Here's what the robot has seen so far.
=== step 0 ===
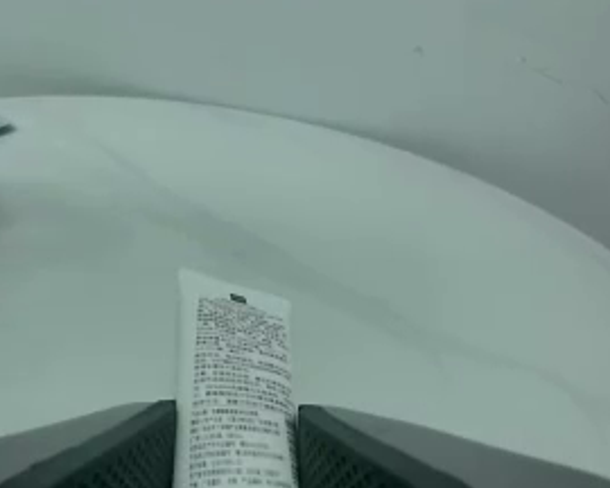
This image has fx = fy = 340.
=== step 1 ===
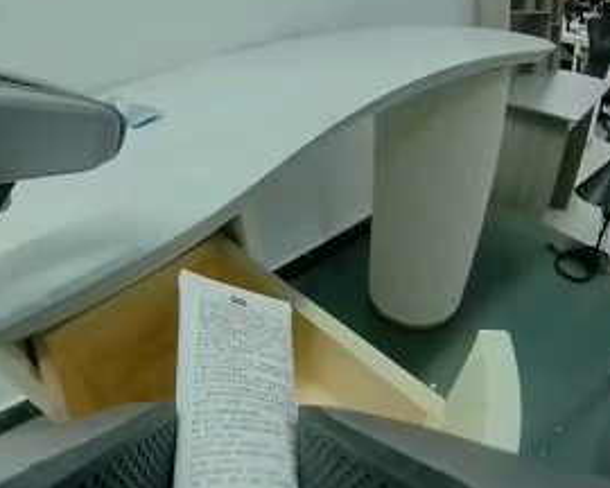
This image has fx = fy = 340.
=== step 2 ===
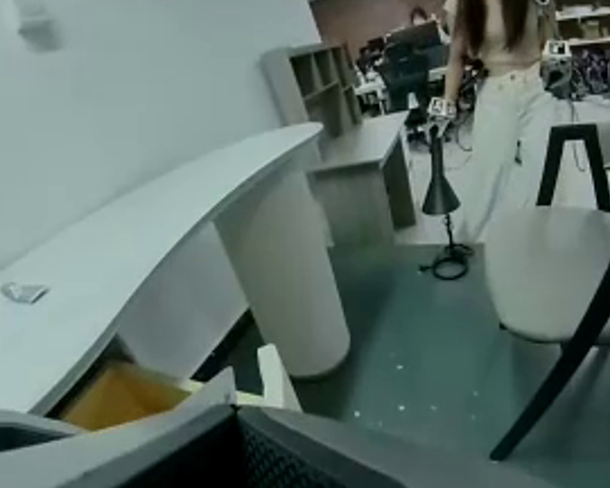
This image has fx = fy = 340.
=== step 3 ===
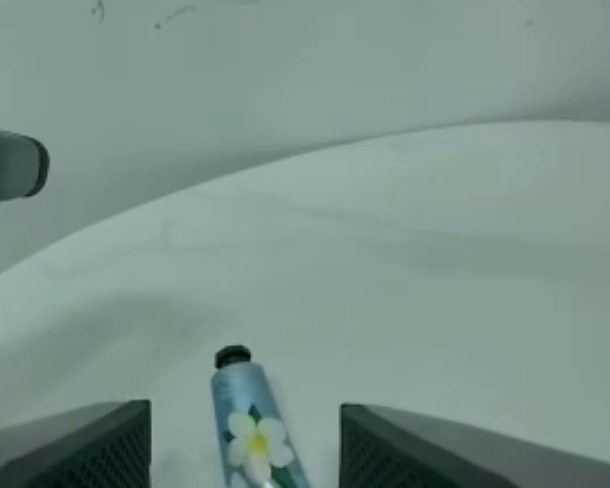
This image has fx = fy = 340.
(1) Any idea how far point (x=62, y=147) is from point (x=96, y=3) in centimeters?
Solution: 17.6 centimeters or so.
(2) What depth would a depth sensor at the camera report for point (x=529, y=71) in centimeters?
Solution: It's 40.0 centimeters away.
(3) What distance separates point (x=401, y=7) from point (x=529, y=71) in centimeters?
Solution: They're about 20.4 centimeters apart.
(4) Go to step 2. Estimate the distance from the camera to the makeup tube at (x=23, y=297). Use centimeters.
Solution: It's about 38.6 centimeters away.
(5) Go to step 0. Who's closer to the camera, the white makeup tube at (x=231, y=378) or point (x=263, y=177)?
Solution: the white makeup tube at (x=231, y=378)
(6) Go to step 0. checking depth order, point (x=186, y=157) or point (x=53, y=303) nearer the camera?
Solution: Point (x=53, y=303).
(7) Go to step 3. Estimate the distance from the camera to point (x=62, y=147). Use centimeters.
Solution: About 34.2 centimeters.
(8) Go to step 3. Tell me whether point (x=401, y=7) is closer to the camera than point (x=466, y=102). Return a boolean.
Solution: true
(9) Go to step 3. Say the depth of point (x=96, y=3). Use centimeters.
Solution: The depth is 27.0 centimeters.
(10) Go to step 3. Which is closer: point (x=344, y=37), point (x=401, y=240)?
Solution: That would be point (x=401, y=240).
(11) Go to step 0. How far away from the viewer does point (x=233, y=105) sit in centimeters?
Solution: Around 41.3 centimeters.
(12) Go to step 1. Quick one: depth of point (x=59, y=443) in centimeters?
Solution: Somewhere near 6.4 centimeters.
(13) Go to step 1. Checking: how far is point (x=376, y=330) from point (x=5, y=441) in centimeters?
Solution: 102.5 centimeters or so.
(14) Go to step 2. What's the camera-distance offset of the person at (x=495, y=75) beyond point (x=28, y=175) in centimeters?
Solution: My estimate is 60.5 centimeters.
